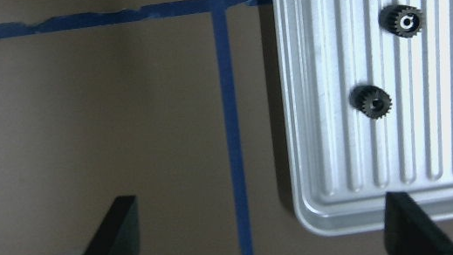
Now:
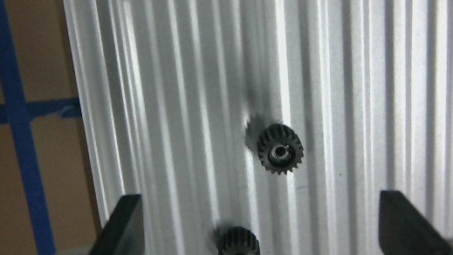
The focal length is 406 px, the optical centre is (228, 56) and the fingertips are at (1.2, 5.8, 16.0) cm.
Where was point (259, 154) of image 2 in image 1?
[389, 27]
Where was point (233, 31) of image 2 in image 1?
out of view
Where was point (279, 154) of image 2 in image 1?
[406, 23]
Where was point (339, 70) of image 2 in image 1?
out of view
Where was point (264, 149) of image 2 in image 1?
[395, 22]
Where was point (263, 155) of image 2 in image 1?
[394, 26]
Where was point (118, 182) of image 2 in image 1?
[297, 48]
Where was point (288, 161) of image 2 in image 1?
[413, 28]
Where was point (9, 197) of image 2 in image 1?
[206, 68]
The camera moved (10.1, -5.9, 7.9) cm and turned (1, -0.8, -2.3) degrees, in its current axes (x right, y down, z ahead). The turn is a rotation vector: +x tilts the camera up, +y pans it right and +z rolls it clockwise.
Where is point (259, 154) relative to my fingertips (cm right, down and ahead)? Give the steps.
In image 1: (389, 27)
Lens distortion: small
With the camera's turn undone = (389, 27) rotated by (-1, 0.8, 2.3) degrees = (396, 41)
Disparity in x = 396 - 259 = 137 px
Pixels from centre = 396 - 228 = 168 px
Depth = (focal length * move right - pixels from centre * move ahead) / disparity = (406 * 10.1 - 168 * 7.9) / 137 = (4100.6 - 1327.2) / 137 = 2773.4 / 137 = 20.2 cm
Right of the camera = (x - centre x) * depth / focal length = (259 - 228) * 20.2 / 406 = 1.5 cm
Down from the camera = (y - centre y) * depth / focal length = (154 - 56) * 20.2 / 406 = 4.9 cm
Offset = (right, down, depth) - fingertips = (1.5, 4.9, 20.2) - (1.2, 5.8, 16.0) = (0.3, -0.9, 4.2) cm
Between the fingers? no
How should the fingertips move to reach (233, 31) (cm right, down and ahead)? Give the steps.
In image 1: out of view, so can't triangulate
Depth by eye ≈ 19.3 cm
Right of the camera = (x - centre x) * depth / focal length = (233 - 228) * 19.3 / 406 = 0.2 cm
Down from the camera = (y - centre y) * depth / focal length = (31 - 56) * 19.3 / 406 = -1.2 cm
Offset = (right, down, depth) - fingertips = (0.2, -1.2, 19.3) - (1.2, 5.8, 16.0) = (-1.0, -7.0, 3.3) cm
Between the fingers? no
